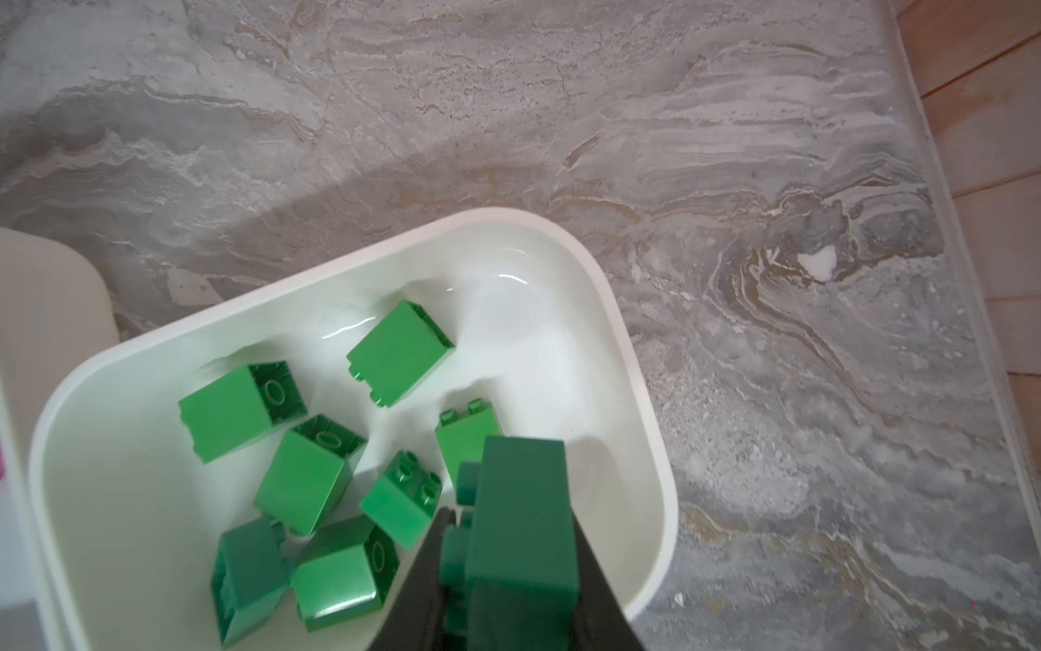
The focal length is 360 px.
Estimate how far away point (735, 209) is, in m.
0.205
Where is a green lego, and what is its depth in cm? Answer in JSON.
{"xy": [244, 403], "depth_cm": 17.3}
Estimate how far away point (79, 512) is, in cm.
15.0
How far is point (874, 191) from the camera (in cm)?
20.4
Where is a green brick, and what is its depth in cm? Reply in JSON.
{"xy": [309, 476], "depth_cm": 17.2}
